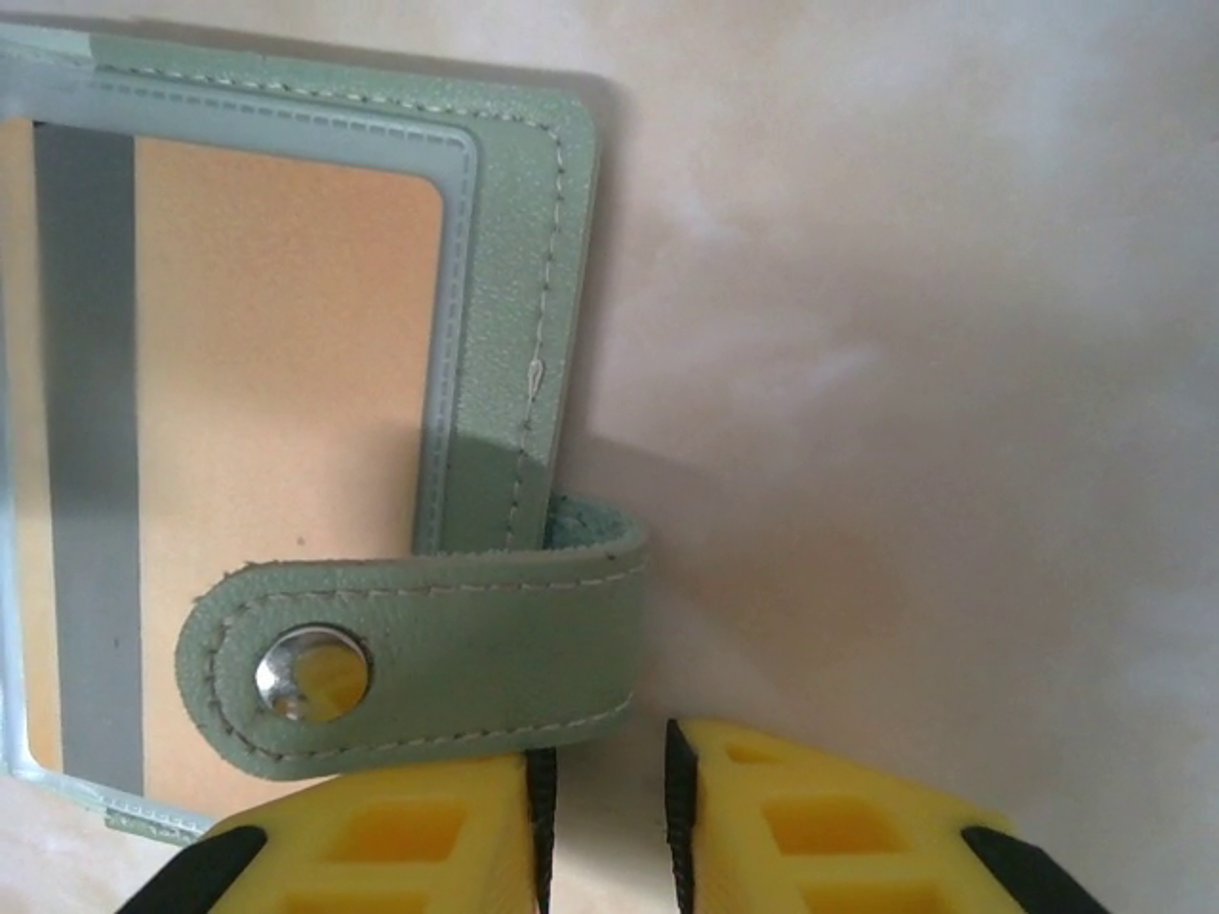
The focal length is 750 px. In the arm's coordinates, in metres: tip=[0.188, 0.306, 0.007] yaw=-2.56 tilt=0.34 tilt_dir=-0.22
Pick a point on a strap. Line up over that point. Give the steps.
Strap: at (501, 652)
Going straight down, the gripper lands at: (614, 748)
Error right in the picture ≈ -0.007 m
Error up in the picture ≈ 0.021 m
Picture right, in the arm's axes = (cos(yaw), sin(yaw)) = (cos(-2.56), sin(-2.56)) = (-0.836, -0.549)
Picture up, in the arm's axes = (-sin(yaw), cos(yaw)) = (0.549, -0.836)
Move = error right × picture right + error up × picture up = -0.007 × (-0.836, -0.549) + 0.021 × (0.549, -0.836) = (0.017, -0.014) m
Goal = tip + move = (0.188, 0.306) + (0.017, -0.014) = (0.205, 0.292) m
Distance to move = √(0.017² + (-0.014)²) = 0.022 m
Lined up already (within 0.02 m)? 0.022 ≥ 0.02, so no
